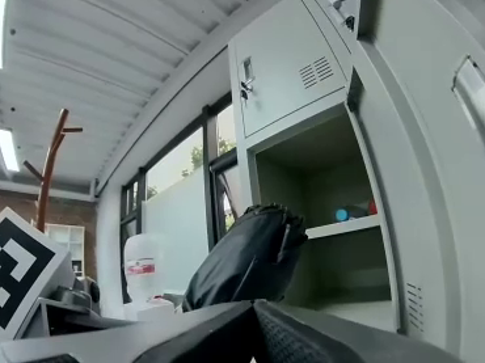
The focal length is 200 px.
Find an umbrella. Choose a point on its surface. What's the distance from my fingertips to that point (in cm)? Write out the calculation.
Where the fingertips would meet: pixel (241, 297), depth: about 10.7 cm
Umbrella: pixel (244, 250), depth: about 15.6 cm
Forward = object depth - fingertip depth = 15.6 - 10.7 = 4.9 cm
Right of the fingertips: about 0.0 cm
Down from the fingertips: about -1.5 cm
Distance = sqrt(forward^2 + right^2 + down^2) = sqrt(4.9^2 + 0.0^2 + (-1.5)^2) = 5.1 cm
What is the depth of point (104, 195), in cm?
335.0
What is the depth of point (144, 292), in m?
1.17
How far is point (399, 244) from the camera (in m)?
0.25
